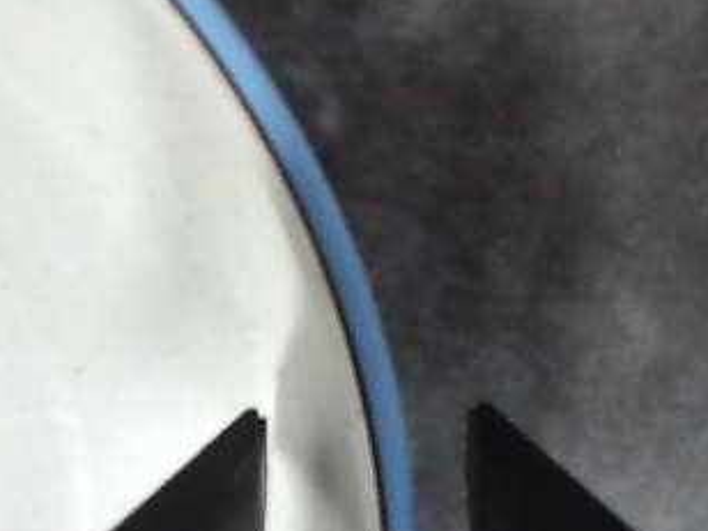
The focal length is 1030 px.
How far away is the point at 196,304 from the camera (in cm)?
12.9

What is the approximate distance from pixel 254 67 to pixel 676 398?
66mm

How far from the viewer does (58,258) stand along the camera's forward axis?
135 millimetres

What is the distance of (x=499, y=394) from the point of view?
0.437 ft

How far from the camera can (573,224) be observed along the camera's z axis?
12.8cm

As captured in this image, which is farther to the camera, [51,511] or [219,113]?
[51,511]

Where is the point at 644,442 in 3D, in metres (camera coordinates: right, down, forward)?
(0.036, 0.022, 0.130)

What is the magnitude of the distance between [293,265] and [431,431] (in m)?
0.03

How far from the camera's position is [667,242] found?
0.13m

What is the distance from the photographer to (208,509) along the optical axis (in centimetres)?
9.7

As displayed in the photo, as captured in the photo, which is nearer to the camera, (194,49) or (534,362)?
(194,49)

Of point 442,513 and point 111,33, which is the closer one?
point 111,33

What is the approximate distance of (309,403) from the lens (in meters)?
0.12

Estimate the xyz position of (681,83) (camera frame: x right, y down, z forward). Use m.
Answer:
(0.039, -0.022, 0.122)

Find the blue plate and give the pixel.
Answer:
(302, 141)

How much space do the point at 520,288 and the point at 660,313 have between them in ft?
0.06

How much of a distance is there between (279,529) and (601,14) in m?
0.07

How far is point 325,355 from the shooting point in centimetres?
11.7
